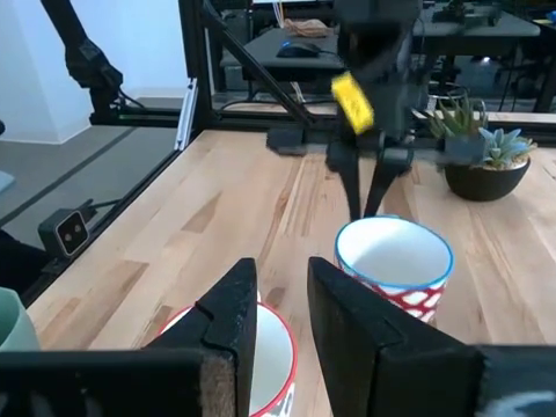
Operator: A sideways reach starts at the red-and-white patterned mug at pixel (393, 254) and ends at the red-rimmed mug at pixel (277, 351). Which image direction is that, left or right?
Robot: left
Operator: In a horizontally flipped copy of this photo, which side of the red-and-white patterned mug at pixel (393, 254) would the red-rimmed mug at pixel (277, 351) be on: left or right?
Robot: right
